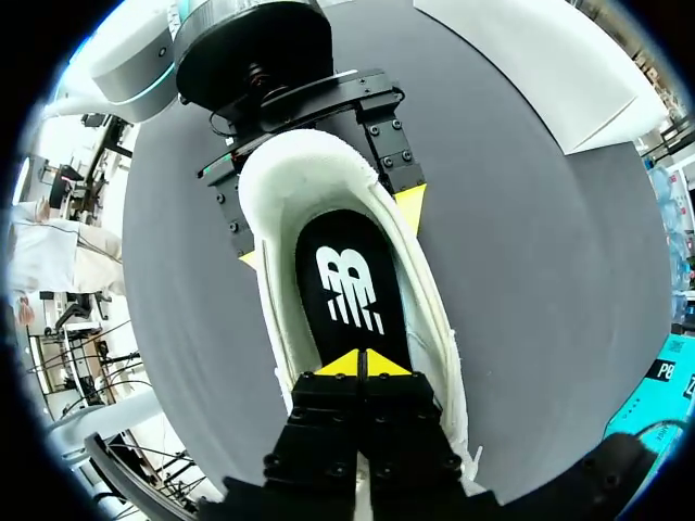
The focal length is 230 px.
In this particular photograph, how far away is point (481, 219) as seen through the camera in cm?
16.9

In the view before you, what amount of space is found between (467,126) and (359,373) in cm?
22.4

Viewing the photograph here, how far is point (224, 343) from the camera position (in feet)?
0.64

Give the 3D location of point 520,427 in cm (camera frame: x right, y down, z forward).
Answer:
(16.4, 16.8, 15.1)

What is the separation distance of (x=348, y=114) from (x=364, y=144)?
4.4cm

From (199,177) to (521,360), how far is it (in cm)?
29.1

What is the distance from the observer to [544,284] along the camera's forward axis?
15.8 centimetres

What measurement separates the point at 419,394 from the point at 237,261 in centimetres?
19.6

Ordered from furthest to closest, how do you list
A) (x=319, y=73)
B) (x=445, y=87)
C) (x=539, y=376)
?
(x=445, y=87), (x=539, y=376), (x=319, y=73)

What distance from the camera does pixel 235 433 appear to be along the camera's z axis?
7.53 inches

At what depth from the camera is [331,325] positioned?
0.414 ft

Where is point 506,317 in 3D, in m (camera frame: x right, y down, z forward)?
(0.120, 0.043, 0.162)

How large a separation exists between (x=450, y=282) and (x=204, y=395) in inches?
12.05

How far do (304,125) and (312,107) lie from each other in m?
0.01

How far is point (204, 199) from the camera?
20.9 centimetres

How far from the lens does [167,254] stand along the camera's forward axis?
21.5cm

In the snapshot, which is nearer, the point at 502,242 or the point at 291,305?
the point at 291,305

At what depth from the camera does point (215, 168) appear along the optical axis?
0.356 ft

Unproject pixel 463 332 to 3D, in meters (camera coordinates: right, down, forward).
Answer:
(0.080, 0.053, 0.167)

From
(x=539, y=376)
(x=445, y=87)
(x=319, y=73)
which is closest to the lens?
(x=319, y=73)

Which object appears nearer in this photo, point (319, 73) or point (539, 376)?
point (319, 73)

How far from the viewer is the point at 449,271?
6.73 inches

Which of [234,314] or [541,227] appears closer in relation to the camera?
[541,227]
